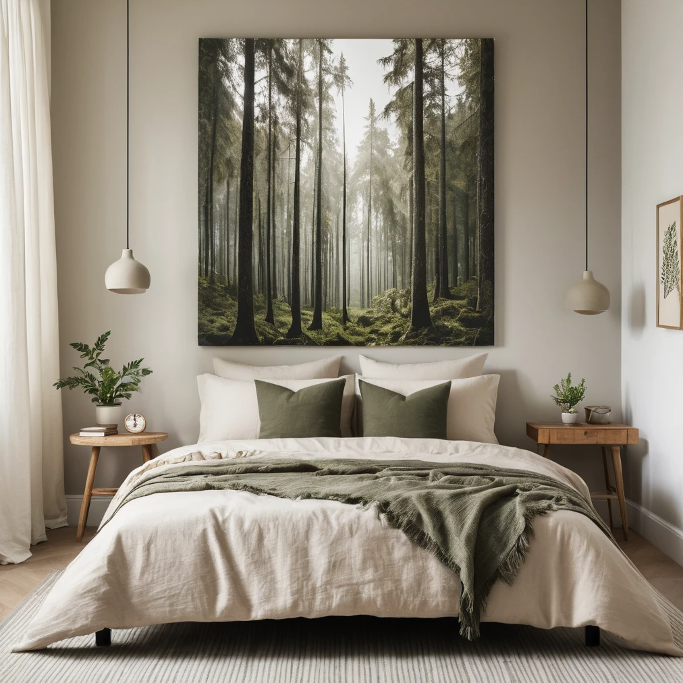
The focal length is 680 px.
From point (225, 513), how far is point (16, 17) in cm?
318

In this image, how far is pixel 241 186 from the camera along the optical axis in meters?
4.47

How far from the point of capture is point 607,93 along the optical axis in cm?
450

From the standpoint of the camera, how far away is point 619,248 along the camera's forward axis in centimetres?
453

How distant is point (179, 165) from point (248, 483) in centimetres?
251

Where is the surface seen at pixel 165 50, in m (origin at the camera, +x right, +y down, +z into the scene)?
(-1.16, -1.92, 4.48)

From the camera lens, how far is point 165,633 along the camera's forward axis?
272cm

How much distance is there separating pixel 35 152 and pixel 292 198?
159cm

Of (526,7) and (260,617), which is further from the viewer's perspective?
(526,7)

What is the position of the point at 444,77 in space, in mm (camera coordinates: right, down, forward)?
(680, -1740, 4483)

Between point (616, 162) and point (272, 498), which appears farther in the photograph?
point (616, 162)

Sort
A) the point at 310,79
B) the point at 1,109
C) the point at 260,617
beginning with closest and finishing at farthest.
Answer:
the point at 260,617 < the point at 1,109 < the point at 310,79

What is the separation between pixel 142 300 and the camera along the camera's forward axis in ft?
14.8

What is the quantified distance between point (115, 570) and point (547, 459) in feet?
7.29

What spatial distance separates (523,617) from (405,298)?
243 centimetres

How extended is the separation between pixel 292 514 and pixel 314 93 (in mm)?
2984

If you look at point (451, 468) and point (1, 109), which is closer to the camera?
point (451, 468)

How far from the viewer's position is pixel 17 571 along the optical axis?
353 cm

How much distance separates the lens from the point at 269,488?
2759 mm

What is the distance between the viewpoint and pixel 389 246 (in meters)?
4.50

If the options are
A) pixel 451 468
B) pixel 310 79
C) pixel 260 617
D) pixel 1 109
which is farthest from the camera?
pixel 310 79

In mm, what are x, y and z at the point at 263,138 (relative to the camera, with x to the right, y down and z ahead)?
(-513, -1340, 4470)

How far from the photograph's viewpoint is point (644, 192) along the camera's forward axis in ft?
13.6
